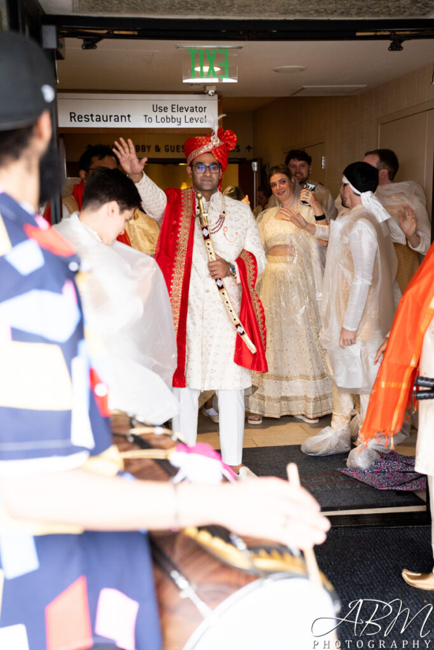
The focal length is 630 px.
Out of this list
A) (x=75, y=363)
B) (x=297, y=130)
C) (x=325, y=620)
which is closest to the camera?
(x=75, y=363)

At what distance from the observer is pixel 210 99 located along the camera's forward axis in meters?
2.92

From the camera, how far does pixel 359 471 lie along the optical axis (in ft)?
11.5

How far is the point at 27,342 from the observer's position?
27.0 inches

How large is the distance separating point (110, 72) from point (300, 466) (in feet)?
9.56

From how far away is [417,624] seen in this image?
7.13 ft

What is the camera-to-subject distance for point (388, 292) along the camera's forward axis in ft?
12.0

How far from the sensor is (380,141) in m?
5.19

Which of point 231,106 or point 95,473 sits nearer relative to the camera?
point 95,473

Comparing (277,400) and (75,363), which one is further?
(277,400)

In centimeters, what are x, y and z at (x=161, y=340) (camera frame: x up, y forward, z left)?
(-6, 238, 21)

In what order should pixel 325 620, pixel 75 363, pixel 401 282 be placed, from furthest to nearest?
pixel 401 282
pixel 325 620
pixel 75 363

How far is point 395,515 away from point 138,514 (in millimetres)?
2513

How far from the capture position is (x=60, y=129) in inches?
149

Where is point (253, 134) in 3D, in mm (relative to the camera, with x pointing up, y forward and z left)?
(2839, 9398, -548)

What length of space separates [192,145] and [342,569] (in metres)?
2.18

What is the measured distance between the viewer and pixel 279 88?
5344mm

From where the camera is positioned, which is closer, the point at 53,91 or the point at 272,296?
the point at 53,91

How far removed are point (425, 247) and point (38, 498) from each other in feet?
12.5

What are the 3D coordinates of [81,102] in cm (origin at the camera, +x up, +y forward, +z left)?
(98, 277, 59)

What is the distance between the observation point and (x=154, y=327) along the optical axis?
7.63 ft

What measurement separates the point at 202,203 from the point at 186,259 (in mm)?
309

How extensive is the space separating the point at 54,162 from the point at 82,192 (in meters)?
2.64
